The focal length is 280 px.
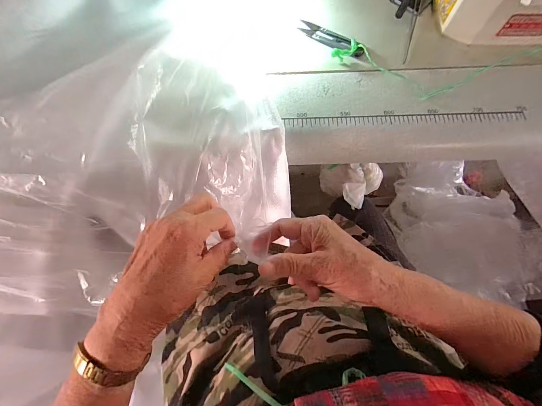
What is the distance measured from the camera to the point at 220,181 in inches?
12.78

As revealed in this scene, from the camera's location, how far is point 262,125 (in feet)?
0.995

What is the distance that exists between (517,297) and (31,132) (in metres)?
1.009

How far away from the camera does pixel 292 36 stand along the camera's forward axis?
13.97 inches

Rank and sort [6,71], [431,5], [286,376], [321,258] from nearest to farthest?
[321,258]
[286,376]
[6,71]
[431,5]

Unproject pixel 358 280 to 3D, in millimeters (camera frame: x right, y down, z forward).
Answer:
(72, 64, 225)

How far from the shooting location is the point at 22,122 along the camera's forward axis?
0.270m

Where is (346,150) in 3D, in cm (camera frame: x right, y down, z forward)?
(8.6, -5.9, 31.4)

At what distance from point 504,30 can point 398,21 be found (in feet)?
0.388

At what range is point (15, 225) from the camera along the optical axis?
0.942 feet

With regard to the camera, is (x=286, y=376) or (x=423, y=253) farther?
(x=423, y=253)

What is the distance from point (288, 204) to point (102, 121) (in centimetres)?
20.8

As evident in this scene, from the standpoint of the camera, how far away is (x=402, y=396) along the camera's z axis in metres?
0.204

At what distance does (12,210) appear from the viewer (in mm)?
284

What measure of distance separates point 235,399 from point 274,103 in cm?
31.5

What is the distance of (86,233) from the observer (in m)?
0.332

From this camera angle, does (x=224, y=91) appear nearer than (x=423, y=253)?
Yes

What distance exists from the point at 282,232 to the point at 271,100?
0.507 feet

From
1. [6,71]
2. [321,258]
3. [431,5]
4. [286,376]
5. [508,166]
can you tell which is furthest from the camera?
[508,166]

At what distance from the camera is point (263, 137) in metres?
0.308

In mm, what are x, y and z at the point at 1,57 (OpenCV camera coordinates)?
(-289, -156, 295)

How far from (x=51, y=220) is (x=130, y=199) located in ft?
0.269

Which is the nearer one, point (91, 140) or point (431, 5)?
point (91, 140)
